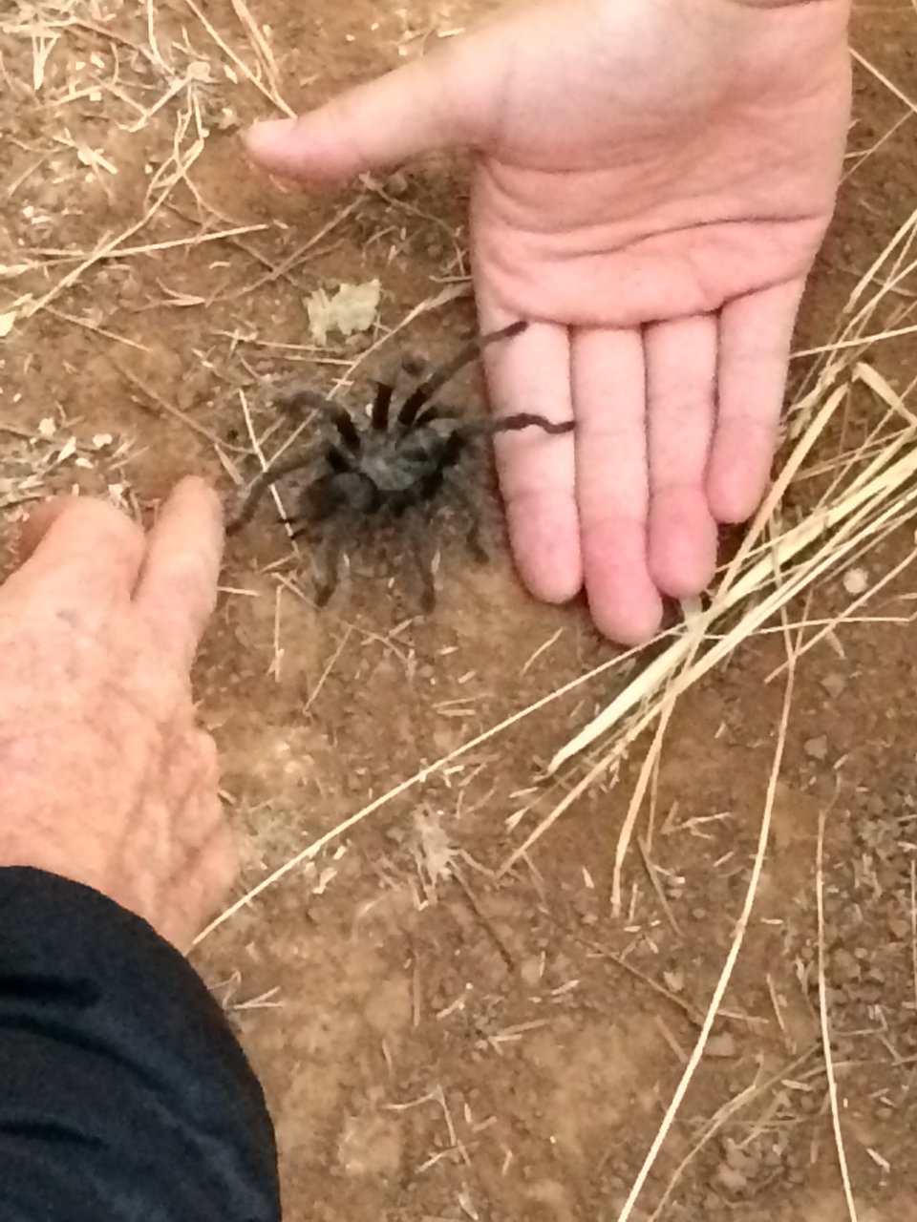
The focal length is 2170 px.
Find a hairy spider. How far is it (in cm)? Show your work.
Location: (388, 463)
Opposite edges: (226, 532), (524, 326)
Apparent size = √((524 - 226)² + (532 - 326)²) = 362 px
Physical size ≈ 8.8 cm
Depth = focal length · physical size / apparent size = 2170 · 8.8 / 362 = 52.8 cm
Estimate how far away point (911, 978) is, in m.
0.533
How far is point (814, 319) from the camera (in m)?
0.557
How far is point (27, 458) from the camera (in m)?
0.535
